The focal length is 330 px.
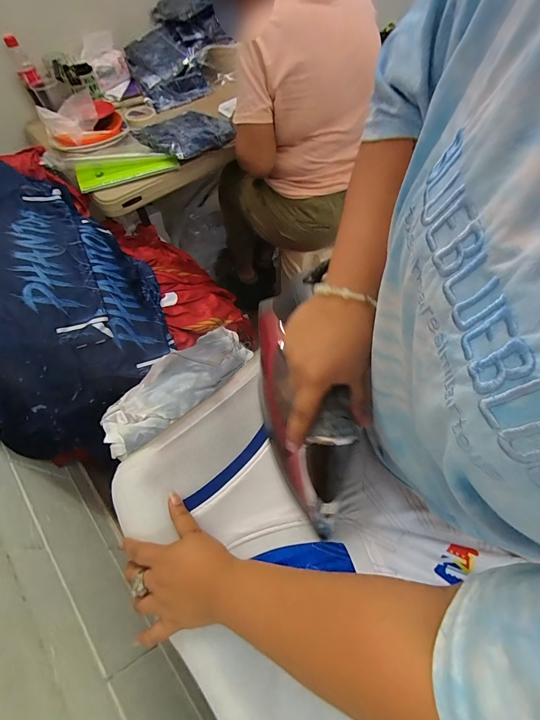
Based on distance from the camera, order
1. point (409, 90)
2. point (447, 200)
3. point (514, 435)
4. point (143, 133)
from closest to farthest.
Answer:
point (514, 435)
point (447, 200)
point (409, 90)
point (143, 133)

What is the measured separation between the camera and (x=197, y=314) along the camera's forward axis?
81.8cm

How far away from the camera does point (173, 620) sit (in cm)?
34.5

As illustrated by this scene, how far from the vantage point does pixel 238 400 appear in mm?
477

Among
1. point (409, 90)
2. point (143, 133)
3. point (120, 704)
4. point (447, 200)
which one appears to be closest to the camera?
point (447, 200)

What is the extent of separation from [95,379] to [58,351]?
83mm

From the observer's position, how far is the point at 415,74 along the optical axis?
0.247 m

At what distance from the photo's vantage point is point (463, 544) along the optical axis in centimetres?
36.1

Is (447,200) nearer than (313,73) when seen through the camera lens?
Yes

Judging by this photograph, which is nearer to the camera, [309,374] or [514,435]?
[514,435]

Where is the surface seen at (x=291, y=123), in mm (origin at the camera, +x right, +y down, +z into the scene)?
(47, -529, 728)

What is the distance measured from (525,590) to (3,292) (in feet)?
2.524

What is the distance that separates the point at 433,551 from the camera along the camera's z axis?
35.8 cm

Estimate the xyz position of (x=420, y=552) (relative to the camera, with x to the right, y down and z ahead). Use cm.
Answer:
(16.6, 21.1, 35.8)

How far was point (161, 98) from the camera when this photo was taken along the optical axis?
3.471ft

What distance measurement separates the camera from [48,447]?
0.694 m

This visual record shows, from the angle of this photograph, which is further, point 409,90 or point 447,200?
point 409,90

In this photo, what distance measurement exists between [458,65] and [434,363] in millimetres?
172

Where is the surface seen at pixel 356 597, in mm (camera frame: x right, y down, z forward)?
(59, 163, 223)

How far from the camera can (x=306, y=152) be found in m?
0.771

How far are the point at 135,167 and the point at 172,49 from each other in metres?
0.561

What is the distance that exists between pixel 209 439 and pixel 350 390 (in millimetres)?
228

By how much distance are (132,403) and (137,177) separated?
62.6 cm
